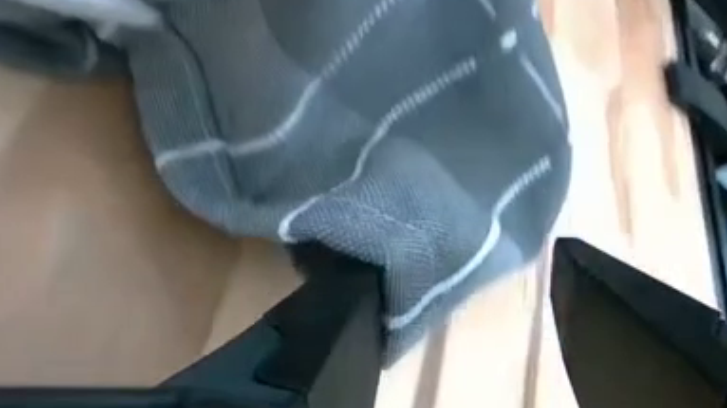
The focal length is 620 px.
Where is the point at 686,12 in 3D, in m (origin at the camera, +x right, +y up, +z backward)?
(0.202, 0.120, -0.365)

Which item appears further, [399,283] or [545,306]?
[545,306]

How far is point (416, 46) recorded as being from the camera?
115mm

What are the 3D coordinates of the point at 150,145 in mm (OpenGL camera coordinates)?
(-40, 11, -117)

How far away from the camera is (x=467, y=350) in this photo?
0.154 meters

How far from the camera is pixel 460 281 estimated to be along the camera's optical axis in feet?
0.388

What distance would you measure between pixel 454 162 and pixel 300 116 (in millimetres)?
33

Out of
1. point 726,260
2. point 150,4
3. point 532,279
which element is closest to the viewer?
point 150,4

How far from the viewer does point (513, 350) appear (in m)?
0.164

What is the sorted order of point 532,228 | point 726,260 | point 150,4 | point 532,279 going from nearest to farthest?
1. point 150,4
2. point 532,228
3. point 532,279
4. point 726,260

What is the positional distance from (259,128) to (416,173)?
0.030m

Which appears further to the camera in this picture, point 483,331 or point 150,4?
point 483,331

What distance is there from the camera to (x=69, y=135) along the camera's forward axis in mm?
113

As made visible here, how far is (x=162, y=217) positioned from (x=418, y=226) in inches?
1.90

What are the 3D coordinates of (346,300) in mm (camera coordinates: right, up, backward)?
(-2, -12, -78)

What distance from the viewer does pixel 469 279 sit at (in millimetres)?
121

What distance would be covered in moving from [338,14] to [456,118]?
0.111ft

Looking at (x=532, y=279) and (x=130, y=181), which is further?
(x=532, y=279)

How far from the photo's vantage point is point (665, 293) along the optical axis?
78mm

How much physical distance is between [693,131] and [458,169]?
0.231 m

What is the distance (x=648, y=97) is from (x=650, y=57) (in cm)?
3.4

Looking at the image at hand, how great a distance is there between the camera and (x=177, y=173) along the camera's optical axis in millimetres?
116

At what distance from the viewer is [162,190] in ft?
0.392
